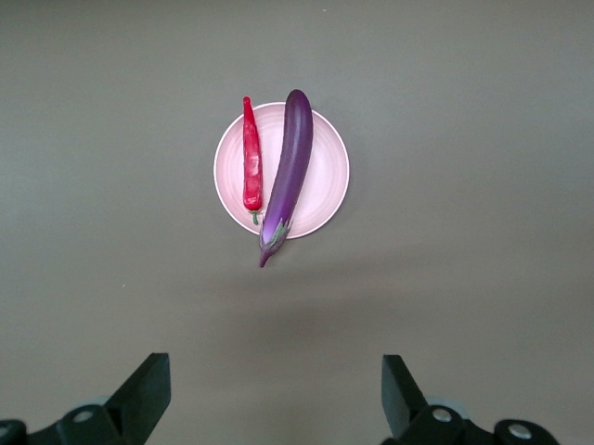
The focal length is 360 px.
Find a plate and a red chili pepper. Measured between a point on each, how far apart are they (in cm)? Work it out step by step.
Plate: at (327, 178), depth ≈ 53.4 cm
Red chili pepper: at (252, 155), depth ≈ 51.5 cm
Gap across the image ≈ 11.2 cm
Depth gap = 53.4 − 51.5 = 1.9 cm
Straight-line distance = √(gap across the image² + depth gap²) = √(11.2² + 1.9²) = 11.4 cm
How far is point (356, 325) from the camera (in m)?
0.569
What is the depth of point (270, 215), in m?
0.502
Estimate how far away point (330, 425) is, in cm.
58.9
